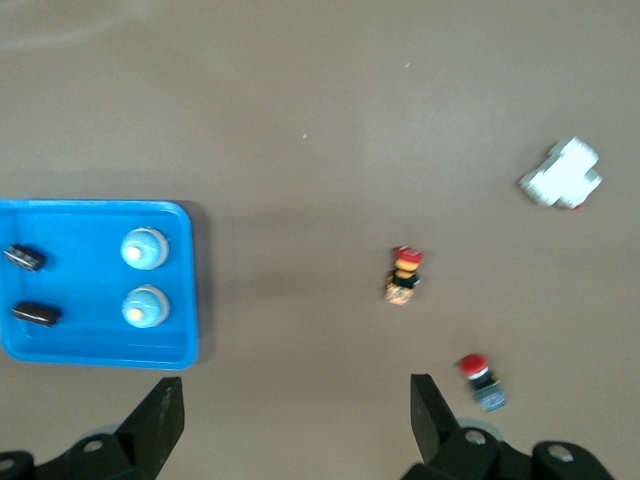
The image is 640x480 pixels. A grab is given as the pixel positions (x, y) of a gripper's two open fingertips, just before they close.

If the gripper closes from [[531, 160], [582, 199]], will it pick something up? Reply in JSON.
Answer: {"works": true}

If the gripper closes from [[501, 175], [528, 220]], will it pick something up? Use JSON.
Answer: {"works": false, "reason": "misses"}

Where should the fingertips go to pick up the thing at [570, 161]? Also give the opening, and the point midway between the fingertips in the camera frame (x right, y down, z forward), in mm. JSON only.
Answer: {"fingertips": [[528, 165], [571, 209]], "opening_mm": 85, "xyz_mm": [306, -73, 516]}

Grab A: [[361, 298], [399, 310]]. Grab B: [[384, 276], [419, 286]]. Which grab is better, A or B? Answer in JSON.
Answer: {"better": "B", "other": "misses"}

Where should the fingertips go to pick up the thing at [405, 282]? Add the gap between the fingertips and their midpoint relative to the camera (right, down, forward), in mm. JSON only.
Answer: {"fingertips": [[384, 269], [424, 279]], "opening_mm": 58, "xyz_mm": [118, 47, 559]}

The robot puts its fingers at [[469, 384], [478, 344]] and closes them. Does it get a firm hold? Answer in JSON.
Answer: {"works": false, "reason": "finger_hits_object"}

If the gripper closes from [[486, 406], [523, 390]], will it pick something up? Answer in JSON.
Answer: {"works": false, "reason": "finger_hits_object"}

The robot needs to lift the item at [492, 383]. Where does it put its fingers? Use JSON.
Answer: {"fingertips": [[463, 386], [500, 370]]}

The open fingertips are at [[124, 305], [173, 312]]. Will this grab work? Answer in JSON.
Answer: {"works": true}

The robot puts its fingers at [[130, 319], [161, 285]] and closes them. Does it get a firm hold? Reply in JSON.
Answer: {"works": true}

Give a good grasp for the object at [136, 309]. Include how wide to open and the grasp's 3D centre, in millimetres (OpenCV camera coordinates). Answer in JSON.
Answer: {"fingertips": [[132, 282], [164, 328]], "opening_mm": 85, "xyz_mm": [-268, 99, 595]}

